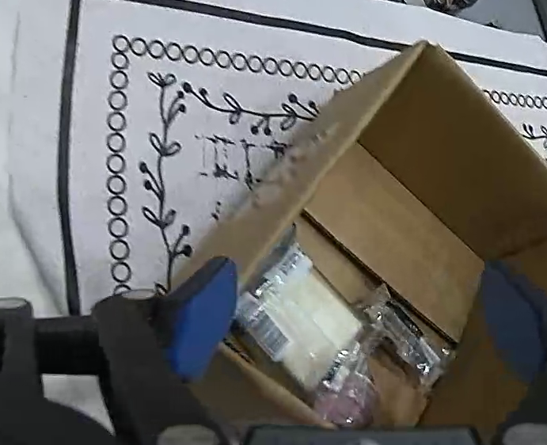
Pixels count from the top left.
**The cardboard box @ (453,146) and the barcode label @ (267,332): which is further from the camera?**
the cardboard box

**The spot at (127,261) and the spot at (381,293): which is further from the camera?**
the spot at (381,293)

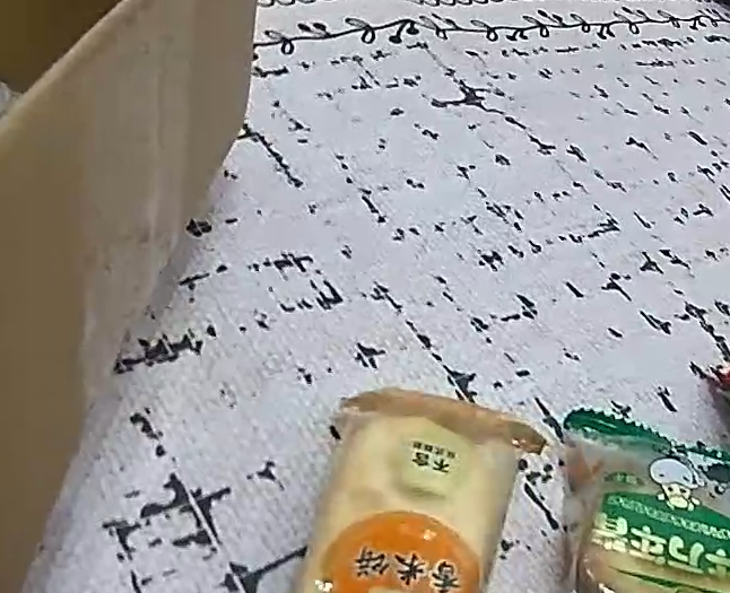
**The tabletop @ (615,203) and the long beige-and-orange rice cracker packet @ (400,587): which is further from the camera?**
the tabletop

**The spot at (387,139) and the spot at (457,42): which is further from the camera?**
the spot at (457,42)

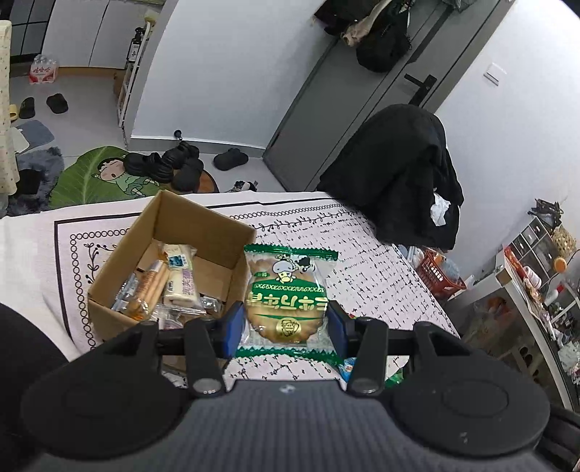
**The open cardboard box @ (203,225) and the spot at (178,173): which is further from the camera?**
the spot at (178,173)

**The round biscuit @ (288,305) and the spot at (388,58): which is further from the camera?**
the spot at (388,58)

